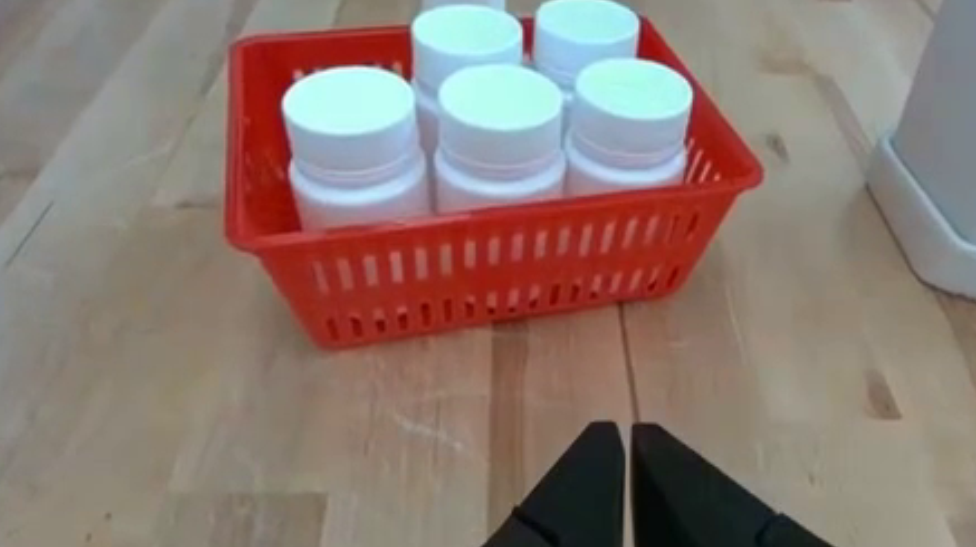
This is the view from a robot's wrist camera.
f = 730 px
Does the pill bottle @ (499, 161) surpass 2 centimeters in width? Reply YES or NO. YES
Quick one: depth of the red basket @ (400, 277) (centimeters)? 21.2 centimeters from the camera.
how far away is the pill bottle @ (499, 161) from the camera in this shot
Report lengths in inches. About 8.2 inches from the camera.
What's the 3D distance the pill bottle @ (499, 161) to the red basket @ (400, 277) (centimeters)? 4.4 centimeters or so.
